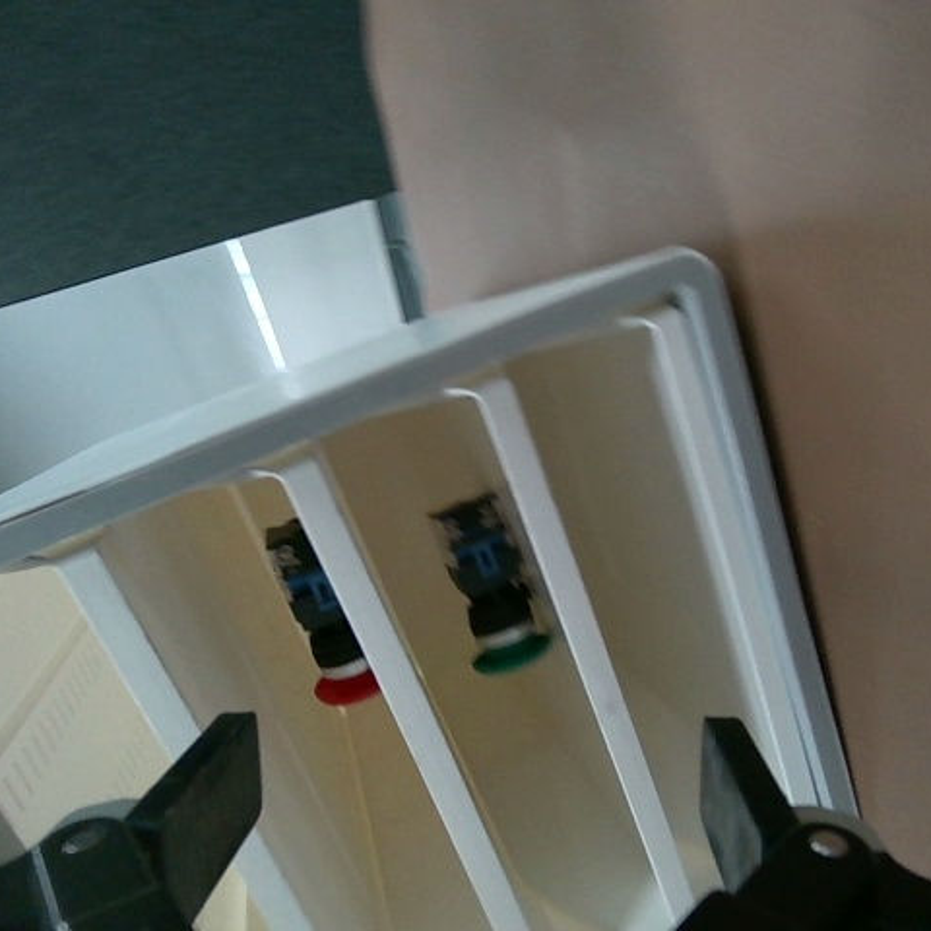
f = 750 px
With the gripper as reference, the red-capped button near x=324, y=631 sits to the left.
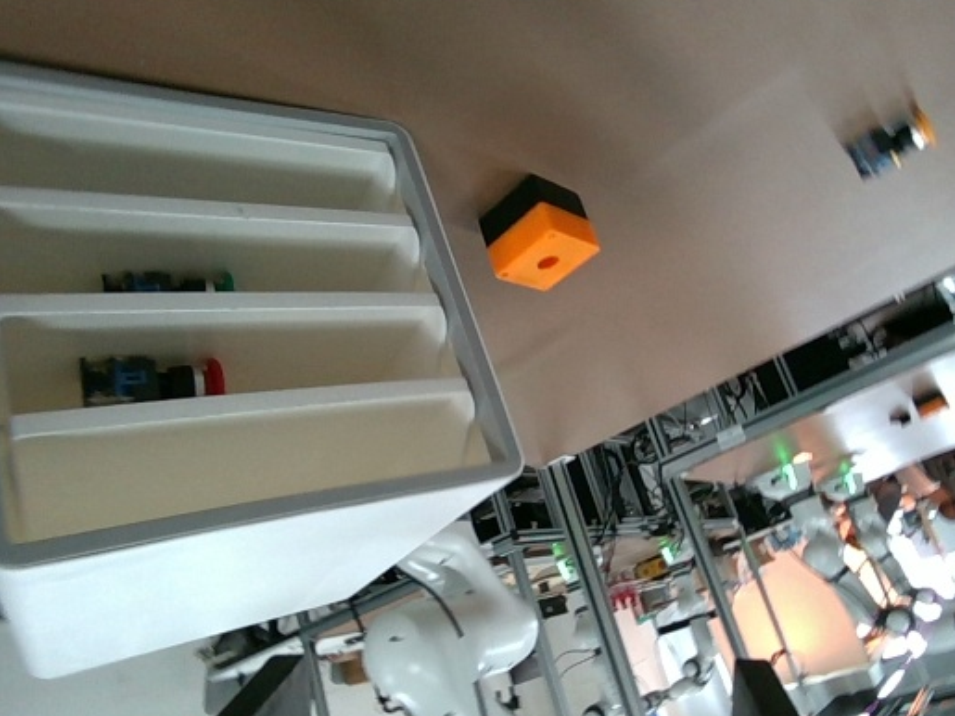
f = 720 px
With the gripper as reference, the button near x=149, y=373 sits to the left.
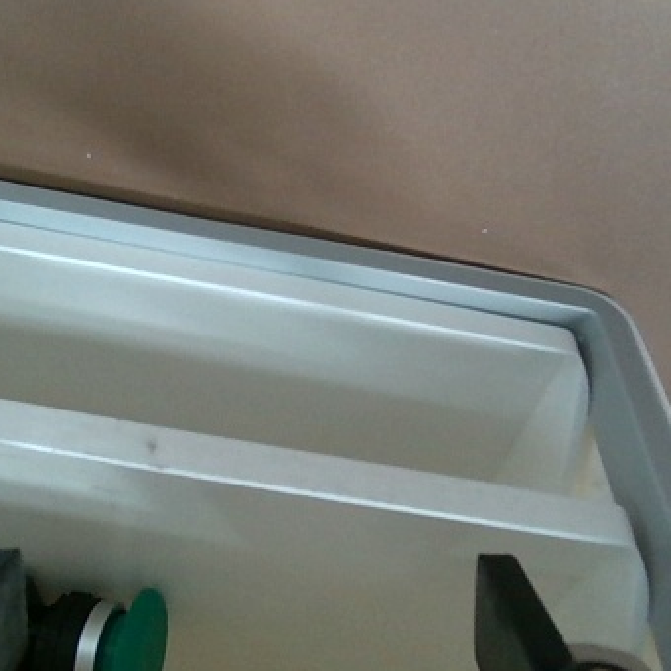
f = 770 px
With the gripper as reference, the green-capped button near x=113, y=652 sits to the left.
